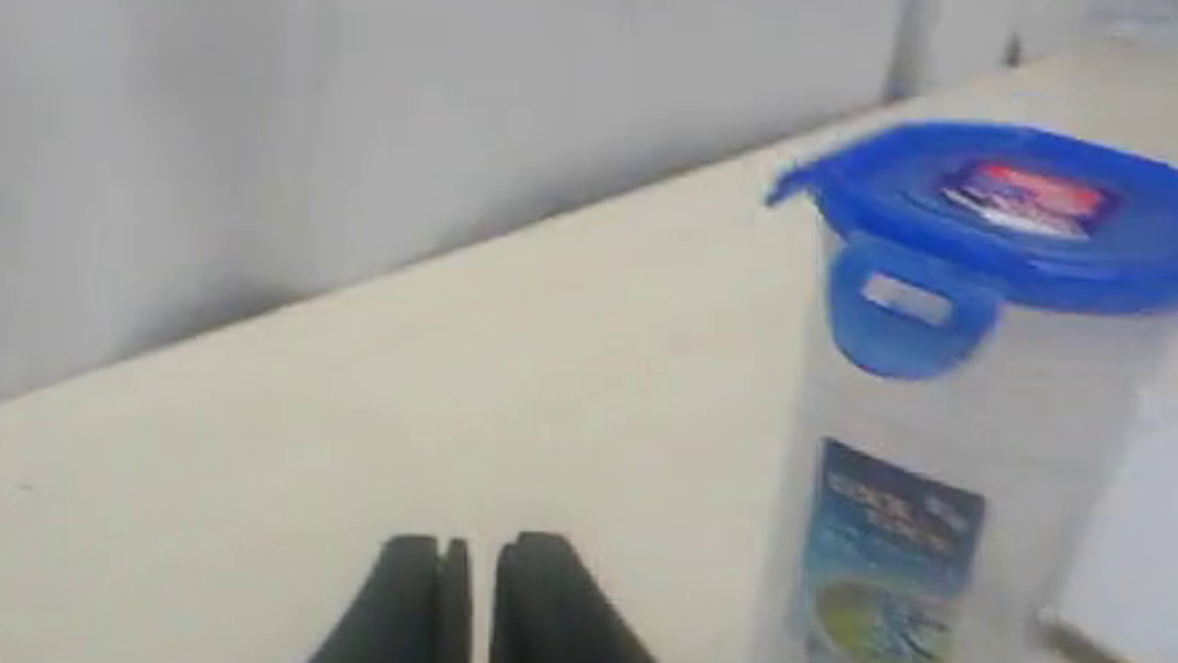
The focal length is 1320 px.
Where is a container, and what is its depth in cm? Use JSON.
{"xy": [1018, 269], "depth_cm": 25.6}
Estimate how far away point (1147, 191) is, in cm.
29.4
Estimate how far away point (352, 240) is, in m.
0.620
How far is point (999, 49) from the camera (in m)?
0.936
